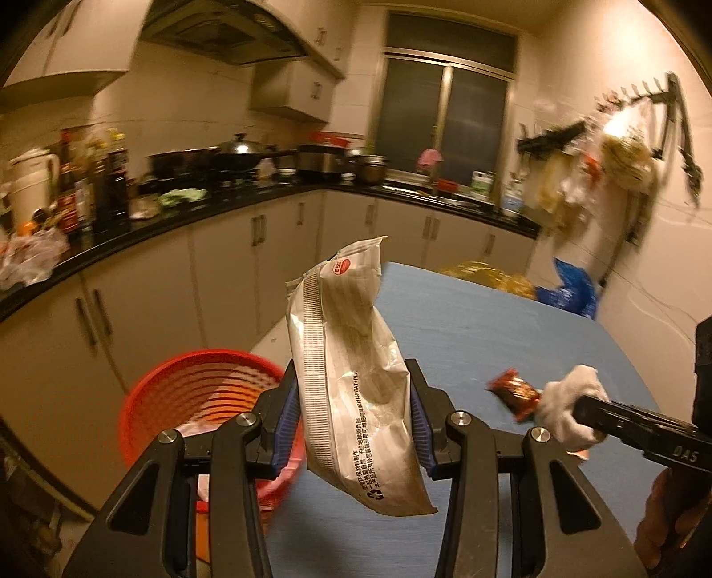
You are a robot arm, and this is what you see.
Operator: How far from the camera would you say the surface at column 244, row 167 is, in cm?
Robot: 117.5
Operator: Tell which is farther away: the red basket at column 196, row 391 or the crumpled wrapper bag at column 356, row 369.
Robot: red basket
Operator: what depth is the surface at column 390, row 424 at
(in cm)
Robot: 9.3
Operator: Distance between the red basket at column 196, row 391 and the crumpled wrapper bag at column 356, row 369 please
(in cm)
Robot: 30.2
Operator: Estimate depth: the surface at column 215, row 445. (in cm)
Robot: 6.3
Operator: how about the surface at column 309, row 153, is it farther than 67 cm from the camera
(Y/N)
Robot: Y
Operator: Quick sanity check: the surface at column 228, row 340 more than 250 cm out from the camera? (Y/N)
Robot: N
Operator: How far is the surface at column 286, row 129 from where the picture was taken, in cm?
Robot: 187.7
